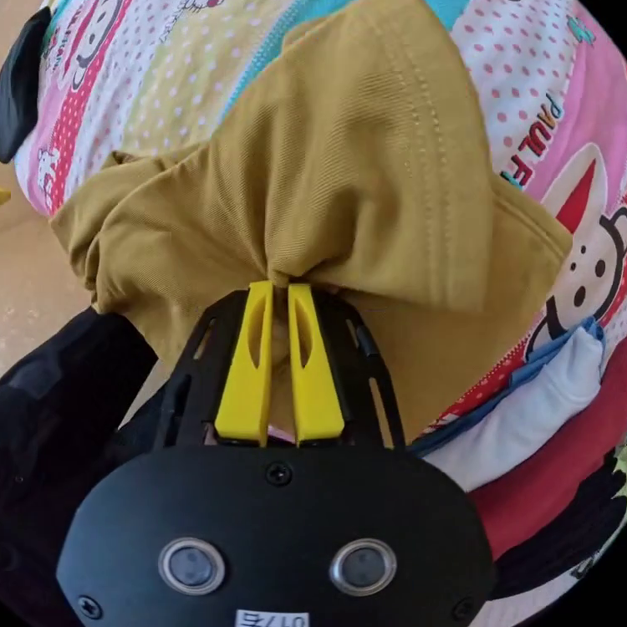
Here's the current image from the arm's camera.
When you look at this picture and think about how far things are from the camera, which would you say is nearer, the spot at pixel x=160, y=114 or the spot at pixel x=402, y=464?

The spot at pixel x=402, y=464.

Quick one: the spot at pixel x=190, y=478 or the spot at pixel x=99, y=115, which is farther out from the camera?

The spot at pixel x=99, y=115.

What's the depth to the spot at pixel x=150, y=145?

18.4 centimetres.

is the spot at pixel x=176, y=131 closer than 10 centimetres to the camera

Nope.

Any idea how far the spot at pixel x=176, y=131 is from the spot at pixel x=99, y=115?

18.3 centimetres.

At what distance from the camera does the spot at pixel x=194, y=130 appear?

17.4 centimetres.

